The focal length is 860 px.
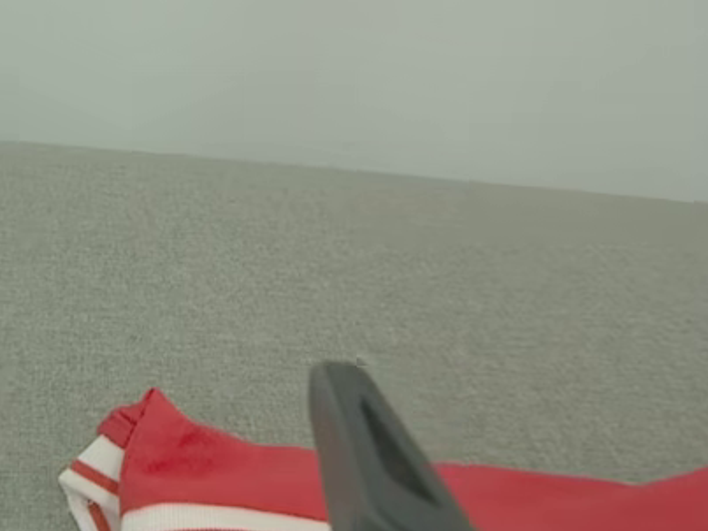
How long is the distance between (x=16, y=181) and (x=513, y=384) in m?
0.233

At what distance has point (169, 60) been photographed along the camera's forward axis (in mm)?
597

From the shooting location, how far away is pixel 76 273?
32.2 cm

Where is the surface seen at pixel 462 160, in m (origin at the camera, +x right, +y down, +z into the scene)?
(0.079, -0.080, 0.708)

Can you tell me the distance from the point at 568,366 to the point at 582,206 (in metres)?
0.188

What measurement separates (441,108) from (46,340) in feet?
1.480

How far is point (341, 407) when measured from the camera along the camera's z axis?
0.097 metres

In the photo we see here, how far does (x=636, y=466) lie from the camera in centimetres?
31.4

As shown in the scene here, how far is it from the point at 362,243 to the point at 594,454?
13.9 cm

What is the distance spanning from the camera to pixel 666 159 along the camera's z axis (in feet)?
2.488

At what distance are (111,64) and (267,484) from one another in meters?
0.432

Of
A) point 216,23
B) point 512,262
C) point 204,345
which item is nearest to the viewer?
point 204,345

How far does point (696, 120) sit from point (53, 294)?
23.03 inches

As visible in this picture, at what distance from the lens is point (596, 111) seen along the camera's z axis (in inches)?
28.23

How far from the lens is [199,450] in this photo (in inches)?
9.11

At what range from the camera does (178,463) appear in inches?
8.71

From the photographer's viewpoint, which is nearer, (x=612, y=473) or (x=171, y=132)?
(x=612, y=473)

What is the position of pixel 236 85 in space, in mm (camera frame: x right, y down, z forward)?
(-85, -130, 621)

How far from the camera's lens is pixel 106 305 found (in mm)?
310

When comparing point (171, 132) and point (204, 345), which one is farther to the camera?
point (171, 132)

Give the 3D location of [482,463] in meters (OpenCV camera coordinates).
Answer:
(0.039, 0.064, 0.292)

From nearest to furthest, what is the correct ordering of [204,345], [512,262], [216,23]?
[204,345], [512,262], [216,23]
